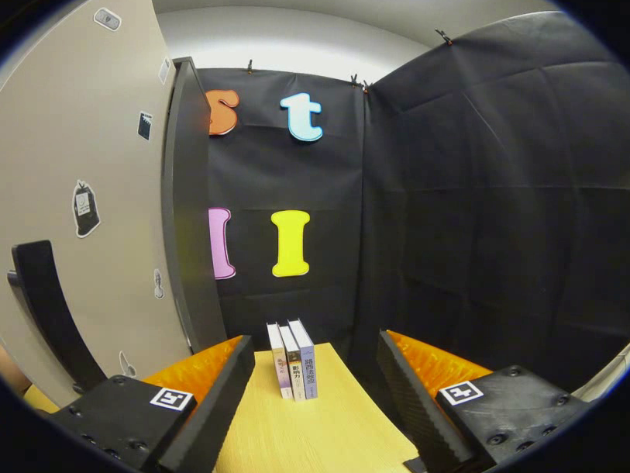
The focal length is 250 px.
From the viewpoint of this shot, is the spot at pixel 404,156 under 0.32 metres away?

no

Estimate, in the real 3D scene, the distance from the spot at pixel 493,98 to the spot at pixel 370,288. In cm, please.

86.9 centimetres

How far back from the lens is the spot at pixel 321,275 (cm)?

100.7 centimetres

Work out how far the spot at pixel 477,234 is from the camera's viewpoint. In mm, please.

515 millimetres

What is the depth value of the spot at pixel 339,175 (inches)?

38.0 inches

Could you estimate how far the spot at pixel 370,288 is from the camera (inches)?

38.5 inches

